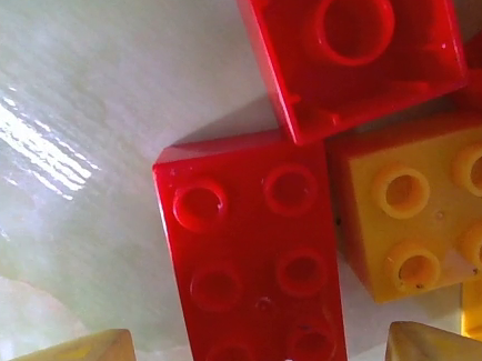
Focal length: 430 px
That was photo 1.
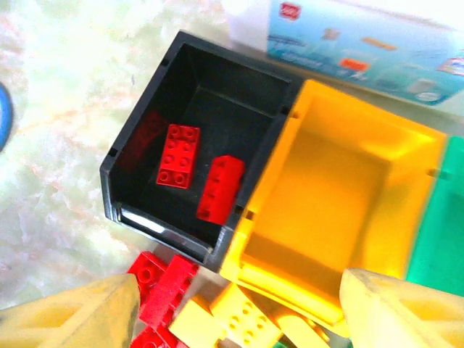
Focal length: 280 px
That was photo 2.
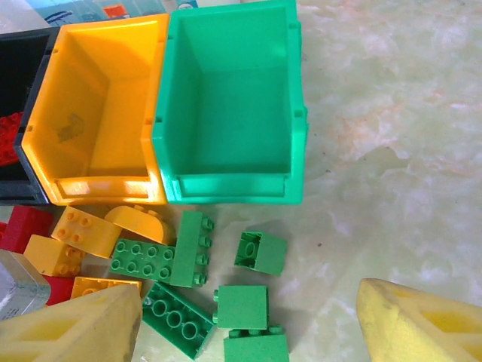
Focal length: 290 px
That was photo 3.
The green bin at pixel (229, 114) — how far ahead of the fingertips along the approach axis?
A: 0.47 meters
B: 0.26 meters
B
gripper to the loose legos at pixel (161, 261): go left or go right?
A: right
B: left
B
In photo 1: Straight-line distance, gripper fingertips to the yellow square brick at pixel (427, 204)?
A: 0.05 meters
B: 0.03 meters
A
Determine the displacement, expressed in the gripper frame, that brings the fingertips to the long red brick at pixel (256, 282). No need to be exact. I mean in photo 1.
0.00 meters left / 0.02 meters up / 0.00 meters back.
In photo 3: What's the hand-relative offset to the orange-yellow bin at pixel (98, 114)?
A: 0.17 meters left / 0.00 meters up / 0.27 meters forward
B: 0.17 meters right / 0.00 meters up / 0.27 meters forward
A
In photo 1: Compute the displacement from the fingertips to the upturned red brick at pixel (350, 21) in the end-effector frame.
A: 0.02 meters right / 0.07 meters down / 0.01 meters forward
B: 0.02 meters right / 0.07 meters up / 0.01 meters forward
B
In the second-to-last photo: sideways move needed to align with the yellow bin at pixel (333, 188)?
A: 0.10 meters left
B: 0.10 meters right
B
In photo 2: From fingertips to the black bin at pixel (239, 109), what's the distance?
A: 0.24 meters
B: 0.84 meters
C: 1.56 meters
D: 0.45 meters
A
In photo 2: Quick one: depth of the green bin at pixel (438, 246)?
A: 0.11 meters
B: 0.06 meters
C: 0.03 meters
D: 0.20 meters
D
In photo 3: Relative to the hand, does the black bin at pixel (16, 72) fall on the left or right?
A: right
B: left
B
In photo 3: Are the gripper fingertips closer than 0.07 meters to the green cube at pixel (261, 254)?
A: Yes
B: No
B
